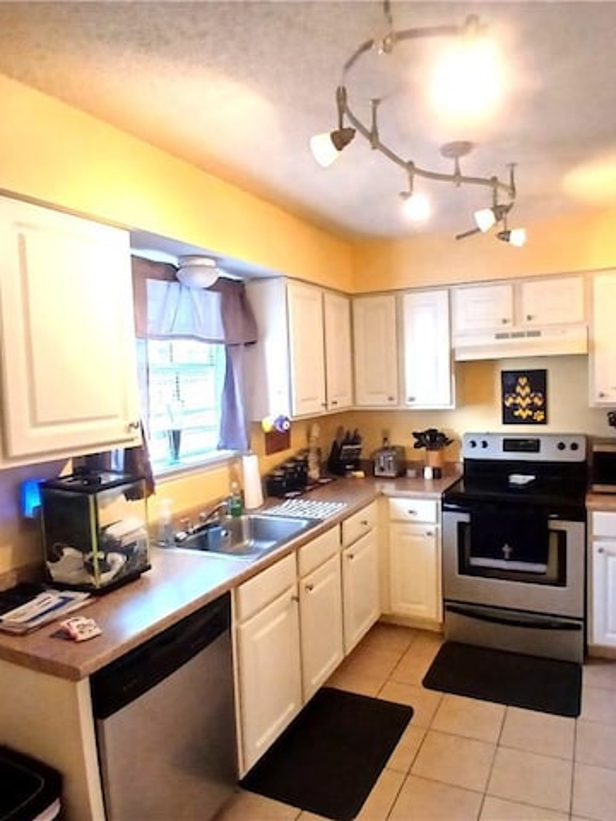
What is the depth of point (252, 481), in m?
2.955
